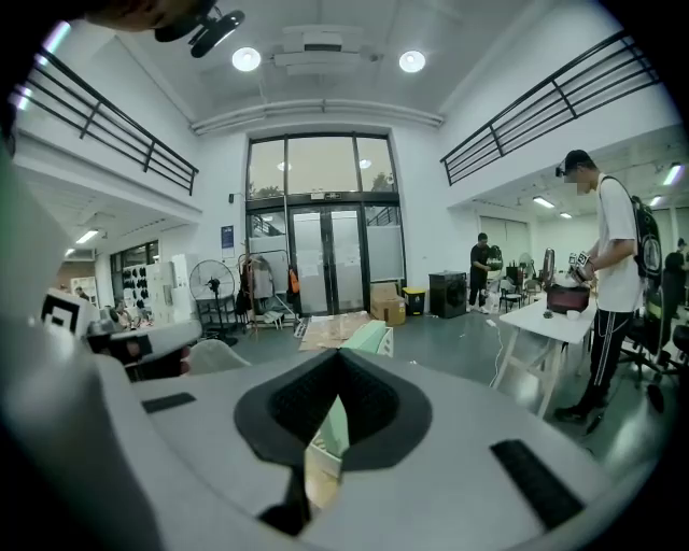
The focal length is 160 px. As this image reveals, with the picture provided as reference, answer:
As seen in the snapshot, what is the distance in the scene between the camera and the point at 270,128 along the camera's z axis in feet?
8.955

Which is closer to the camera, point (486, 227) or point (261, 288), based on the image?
point (261, 288)

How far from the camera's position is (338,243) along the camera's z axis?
10.784 ft

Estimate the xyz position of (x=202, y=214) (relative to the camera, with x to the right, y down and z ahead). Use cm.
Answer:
(-290.5, -118.7, 264.5)

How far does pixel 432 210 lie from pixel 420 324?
7.933 feet

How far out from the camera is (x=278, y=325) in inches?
109.01

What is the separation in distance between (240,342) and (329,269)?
82.40 inches

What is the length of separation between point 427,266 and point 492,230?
256.8 centimetres

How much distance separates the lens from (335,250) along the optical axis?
3.287 metres

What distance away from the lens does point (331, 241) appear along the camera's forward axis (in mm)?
3270

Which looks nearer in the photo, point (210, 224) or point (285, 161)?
point (210, 224)

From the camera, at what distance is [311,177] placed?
3.194 meters

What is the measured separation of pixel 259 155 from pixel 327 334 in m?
4.075

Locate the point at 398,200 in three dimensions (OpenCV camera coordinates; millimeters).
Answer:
(1221, -1583, 3341)

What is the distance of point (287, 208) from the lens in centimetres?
313.6

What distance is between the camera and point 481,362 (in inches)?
51.97
